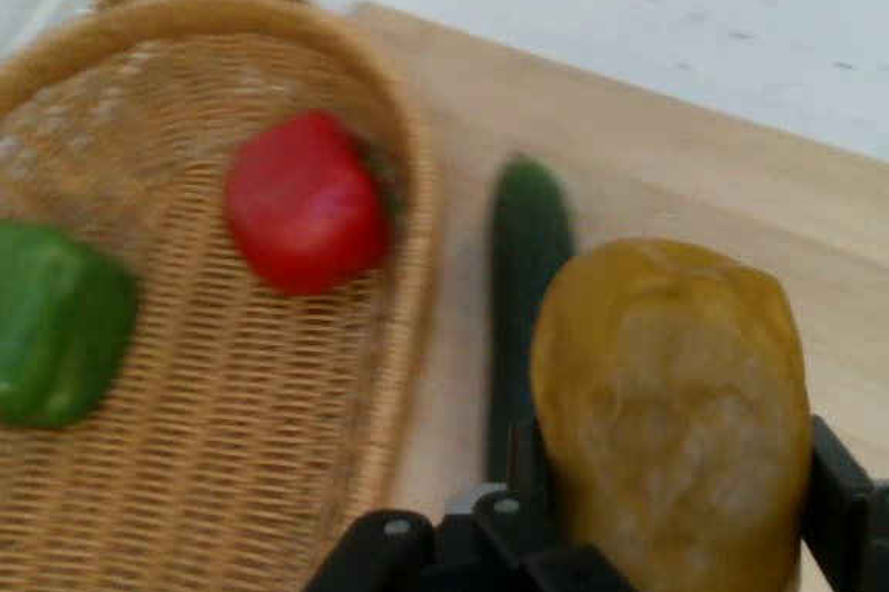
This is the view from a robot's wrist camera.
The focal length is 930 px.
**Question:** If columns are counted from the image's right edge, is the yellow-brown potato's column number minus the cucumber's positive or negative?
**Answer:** negative

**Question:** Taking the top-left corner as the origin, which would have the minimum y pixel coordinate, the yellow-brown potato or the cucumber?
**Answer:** the cucumber

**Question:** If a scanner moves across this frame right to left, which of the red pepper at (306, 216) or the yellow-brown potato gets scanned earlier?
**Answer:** the yellow-brown potato

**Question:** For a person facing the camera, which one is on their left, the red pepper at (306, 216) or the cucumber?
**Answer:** the cucumber

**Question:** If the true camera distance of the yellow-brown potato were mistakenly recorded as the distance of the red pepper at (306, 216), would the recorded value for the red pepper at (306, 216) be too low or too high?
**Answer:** too low

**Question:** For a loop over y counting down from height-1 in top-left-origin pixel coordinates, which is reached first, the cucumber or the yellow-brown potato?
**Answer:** the yellow-brown potato

